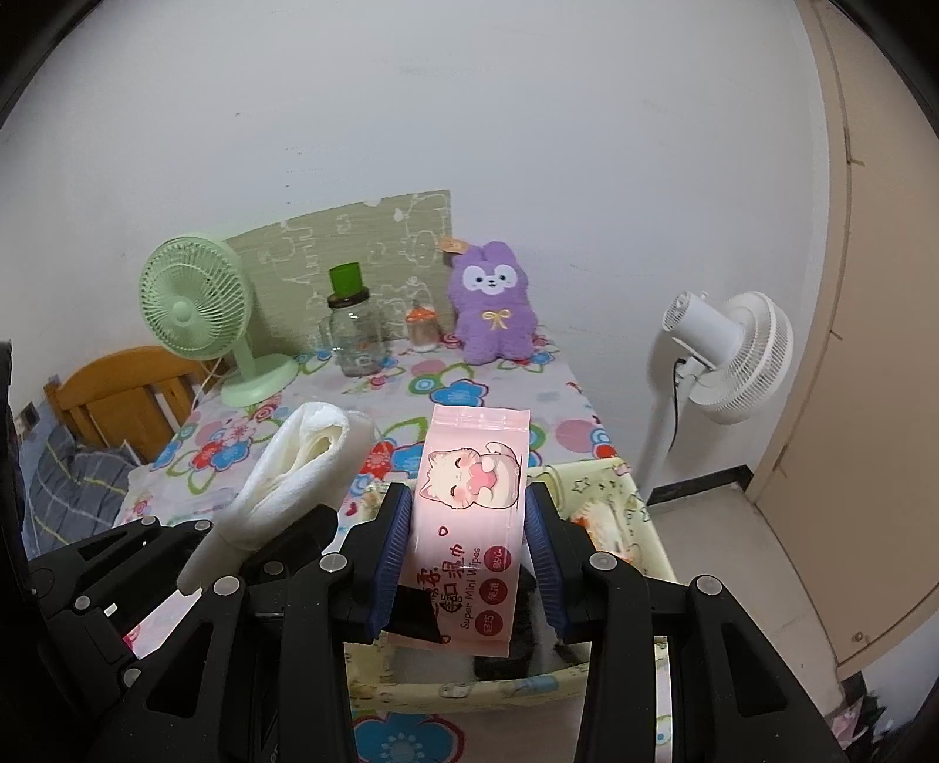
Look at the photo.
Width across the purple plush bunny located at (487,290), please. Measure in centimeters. I'd estimate 12.2 cm.
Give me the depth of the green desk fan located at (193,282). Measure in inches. About 15.5 in.
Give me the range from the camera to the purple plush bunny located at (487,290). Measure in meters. It's about 0.570 m away.
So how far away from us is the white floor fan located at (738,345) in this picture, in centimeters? Maybe 54.2 cm.
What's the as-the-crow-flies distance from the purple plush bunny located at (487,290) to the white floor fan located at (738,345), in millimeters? Around 492 mm, point to point.
